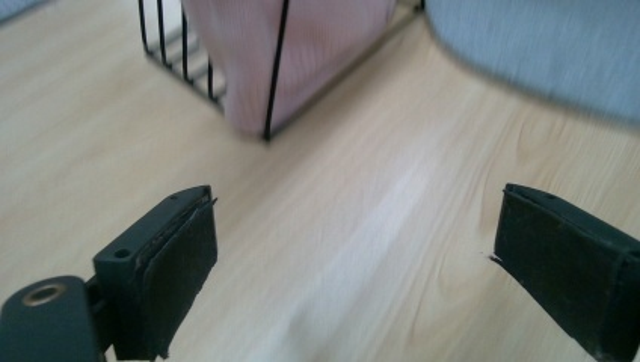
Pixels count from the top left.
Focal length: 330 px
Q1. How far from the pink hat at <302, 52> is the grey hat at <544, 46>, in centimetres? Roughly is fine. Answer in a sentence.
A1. From the grey hat at <544, 46> to the pink hat at <302, 52> it is 18 cm.

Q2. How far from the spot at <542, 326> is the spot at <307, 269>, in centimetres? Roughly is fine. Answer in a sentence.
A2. From the spot at <307, 269> to the spot at <542, 326> it is 11 cm.

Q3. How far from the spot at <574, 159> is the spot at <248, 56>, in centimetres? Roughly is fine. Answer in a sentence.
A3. From the spot at <248, 56> to the spot at <574, 159> it is 20 cm.

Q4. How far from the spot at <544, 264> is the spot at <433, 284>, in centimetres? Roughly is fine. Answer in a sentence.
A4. From the spot at <433, 284> to the spot at <544, 264> it is 10 cm.

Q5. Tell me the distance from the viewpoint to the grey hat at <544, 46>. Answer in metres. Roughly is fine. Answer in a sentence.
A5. The distance between the lens and the grey hat at <544, 46> is 0.24 m.

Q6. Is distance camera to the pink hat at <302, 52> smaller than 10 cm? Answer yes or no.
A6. no

